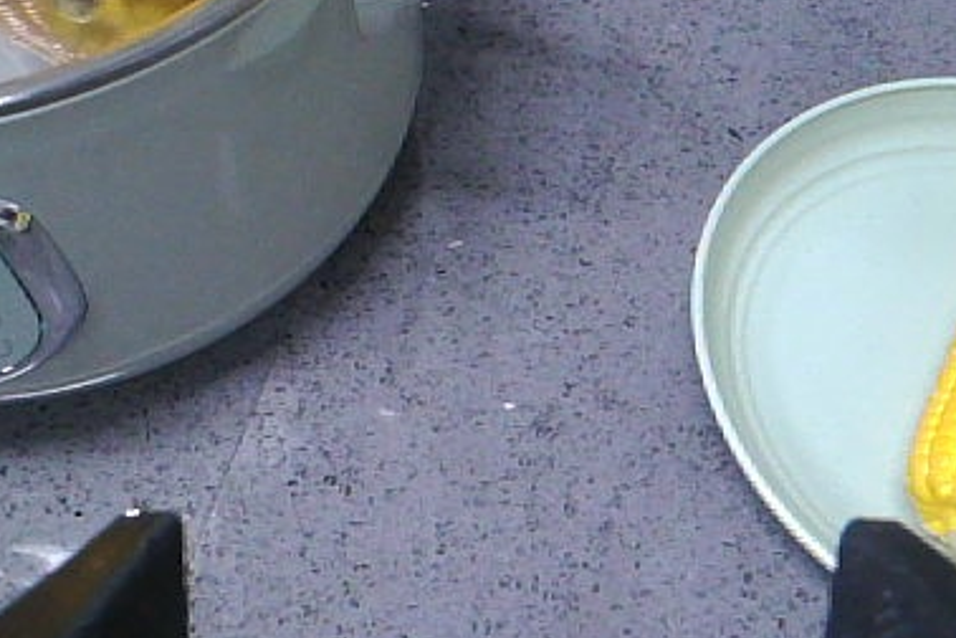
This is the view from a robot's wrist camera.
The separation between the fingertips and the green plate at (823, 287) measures 11.4 inches.
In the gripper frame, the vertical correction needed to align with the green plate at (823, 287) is 2.6 inches down.
